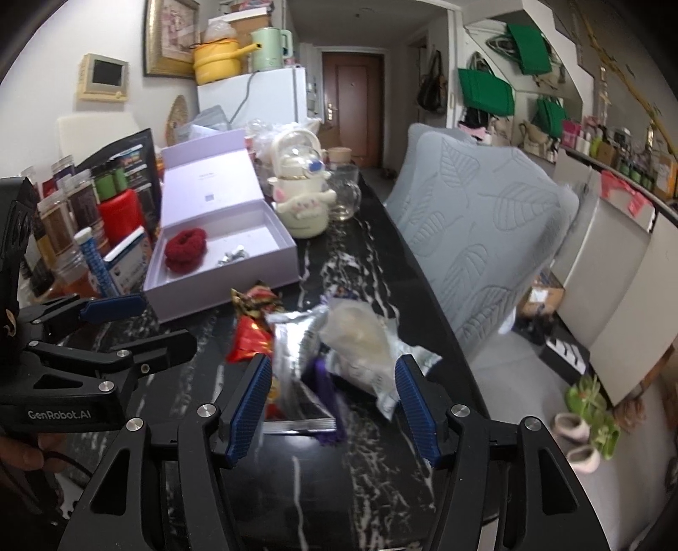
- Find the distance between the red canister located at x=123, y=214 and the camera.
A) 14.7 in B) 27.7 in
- A) 14.7 in
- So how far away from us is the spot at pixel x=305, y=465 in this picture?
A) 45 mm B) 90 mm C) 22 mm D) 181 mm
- D) 181 mm
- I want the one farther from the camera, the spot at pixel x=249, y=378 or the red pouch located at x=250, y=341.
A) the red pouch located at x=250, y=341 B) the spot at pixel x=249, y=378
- A) the red pouch located at x=250, y=341
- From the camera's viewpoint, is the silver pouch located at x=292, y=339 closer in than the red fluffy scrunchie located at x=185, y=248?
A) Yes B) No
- A) Yes
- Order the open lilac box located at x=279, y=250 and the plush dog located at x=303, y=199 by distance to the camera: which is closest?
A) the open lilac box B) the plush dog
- A) the open lilac box
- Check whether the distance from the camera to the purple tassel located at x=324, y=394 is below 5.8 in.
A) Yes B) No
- B) No
